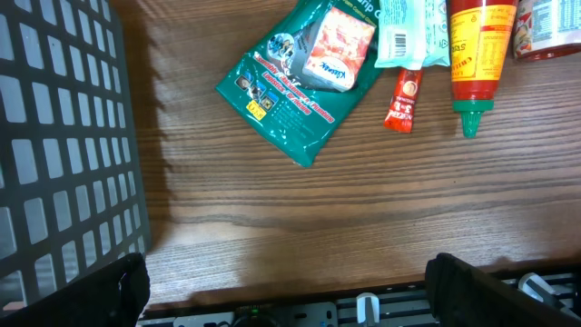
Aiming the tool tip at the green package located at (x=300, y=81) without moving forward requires 1.0 centimeters right and 1.1 centimeters up.
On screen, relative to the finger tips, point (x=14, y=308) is lower.
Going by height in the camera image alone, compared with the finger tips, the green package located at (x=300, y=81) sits higher.
